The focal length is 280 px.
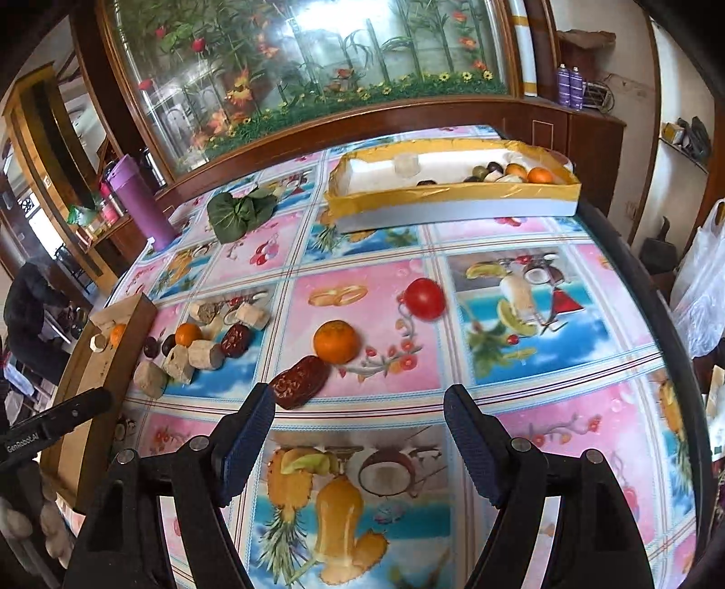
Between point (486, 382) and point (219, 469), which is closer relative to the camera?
point (219, 469)

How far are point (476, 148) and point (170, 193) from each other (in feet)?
5.065

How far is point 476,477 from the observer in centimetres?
7.1

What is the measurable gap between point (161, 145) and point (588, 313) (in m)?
1.767

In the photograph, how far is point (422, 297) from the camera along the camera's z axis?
196mm

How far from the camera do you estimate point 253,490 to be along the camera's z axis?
6.00 inches

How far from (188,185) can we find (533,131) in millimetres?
1769

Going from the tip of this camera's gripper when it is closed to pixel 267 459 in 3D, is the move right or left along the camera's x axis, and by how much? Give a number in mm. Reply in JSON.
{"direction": "left", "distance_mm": 64}

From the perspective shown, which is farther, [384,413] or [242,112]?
[242,112]

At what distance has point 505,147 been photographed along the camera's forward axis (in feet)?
1.133

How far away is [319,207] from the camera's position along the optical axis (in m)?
0.374

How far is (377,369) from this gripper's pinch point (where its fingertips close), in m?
0.066

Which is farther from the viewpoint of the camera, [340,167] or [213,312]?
[340,167]

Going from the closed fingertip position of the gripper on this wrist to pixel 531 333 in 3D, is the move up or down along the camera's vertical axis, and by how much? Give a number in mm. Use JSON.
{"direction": "up", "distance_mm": 21}

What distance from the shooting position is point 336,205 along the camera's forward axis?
0.274 meters

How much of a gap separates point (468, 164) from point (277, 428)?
422mm

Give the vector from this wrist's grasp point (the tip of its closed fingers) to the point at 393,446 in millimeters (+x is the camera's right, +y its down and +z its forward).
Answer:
(21, 46, 26)

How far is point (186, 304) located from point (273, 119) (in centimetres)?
118.1

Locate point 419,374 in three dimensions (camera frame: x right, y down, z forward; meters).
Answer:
(0.042, 0.042, 0.183)

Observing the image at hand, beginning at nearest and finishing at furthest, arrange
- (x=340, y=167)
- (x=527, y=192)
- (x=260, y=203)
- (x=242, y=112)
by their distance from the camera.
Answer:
(x=527, y=192) → (x=340, y=167) → (x=260, y=203) → (x=242, y=112)

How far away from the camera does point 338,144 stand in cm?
108.7

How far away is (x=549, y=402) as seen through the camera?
0.467ft

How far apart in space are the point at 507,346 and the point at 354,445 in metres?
0.125

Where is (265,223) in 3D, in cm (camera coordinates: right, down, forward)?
(-14.0, -13.4, 38.6)

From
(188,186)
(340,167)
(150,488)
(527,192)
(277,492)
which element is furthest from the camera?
(188,186)

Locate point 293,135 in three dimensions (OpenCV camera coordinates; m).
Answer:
(-0.290, -0.796, 1.042)

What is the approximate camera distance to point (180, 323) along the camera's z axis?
0.288 metres
